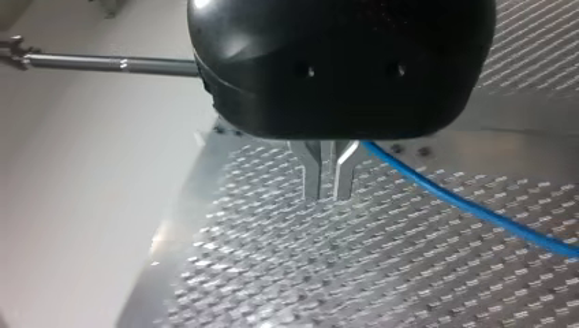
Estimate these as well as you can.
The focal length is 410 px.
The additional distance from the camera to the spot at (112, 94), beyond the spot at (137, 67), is one hundred seven centimetres.
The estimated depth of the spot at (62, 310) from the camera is one hundred twenty-seven centimetres.
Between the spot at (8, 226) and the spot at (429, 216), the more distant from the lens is the spot at (8, 226).
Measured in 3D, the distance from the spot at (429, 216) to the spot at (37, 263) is one hundred forty-one centimetres.
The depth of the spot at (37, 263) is one hundred thirty-nine centimetres.
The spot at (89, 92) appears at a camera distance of one hundred eighty-six centimetres.
